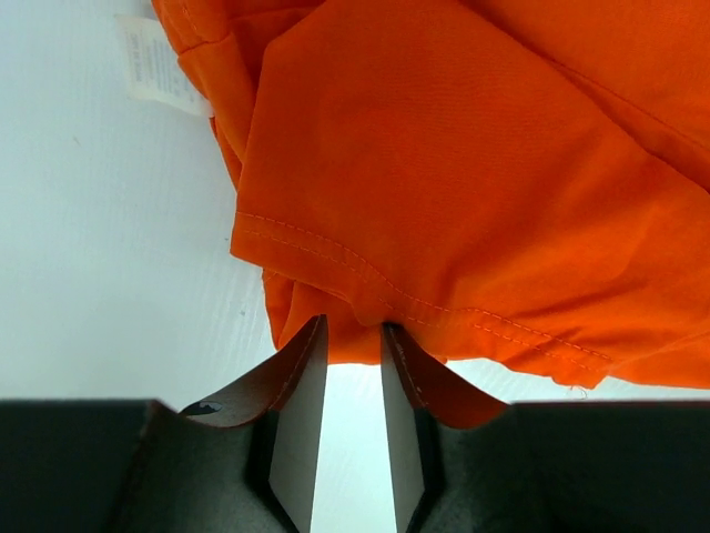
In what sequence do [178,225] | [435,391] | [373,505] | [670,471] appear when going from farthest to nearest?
[373,505] → [178,225] → [435,391] → [670,471]

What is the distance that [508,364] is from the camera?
0.154 m

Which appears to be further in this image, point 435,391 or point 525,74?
point 525,74

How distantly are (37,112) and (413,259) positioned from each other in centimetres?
16.0

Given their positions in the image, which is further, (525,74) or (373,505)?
(373,505)

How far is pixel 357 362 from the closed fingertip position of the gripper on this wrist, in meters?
0.021

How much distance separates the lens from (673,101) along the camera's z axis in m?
0.128

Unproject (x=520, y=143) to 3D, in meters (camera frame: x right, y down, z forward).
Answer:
(0.053, -0.041, 0.130)

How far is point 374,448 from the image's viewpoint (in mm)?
245

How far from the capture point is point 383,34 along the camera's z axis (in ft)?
0.393

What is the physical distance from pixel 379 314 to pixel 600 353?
7.9 centimetres

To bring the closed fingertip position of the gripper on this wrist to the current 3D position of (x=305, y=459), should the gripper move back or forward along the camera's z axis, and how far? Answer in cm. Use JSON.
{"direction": "back", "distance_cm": 5.4}

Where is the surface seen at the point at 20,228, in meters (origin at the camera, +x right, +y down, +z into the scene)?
(-0.154, -0.025, 0.206)

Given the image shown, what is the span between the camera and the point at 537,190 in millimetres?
133

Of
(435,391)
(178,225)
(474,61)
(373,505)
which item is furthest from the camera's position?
(373,505)

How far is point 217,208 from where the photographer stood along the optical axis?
0.184 metres

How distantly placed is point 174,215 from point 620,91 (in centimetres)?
17.2

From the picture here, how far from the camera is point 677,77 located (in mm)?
125

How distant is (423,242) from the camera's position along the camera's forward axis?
0.138 meters

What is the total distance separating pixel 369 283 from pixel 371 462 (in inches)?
5.97

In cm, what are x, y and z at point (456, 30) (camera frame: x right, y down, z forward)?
(3.1, -7.0, 11.9)

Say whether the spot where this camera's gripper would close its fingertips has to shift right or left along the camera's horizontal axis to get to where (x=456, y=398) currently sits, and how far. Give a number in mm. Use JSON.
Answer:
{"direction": "right", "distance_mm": 22}

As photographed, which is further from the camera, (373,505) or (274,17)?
(373,505)

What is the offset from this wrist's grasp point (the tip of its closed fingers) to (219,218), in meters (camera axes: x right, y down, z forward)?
(-0.053, -0.044, 0.037)

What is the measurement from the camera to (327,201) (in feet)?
0.445

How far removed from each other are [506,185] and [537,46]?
4.2cm

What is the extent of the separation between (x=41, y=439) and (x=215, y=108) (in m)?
0.117
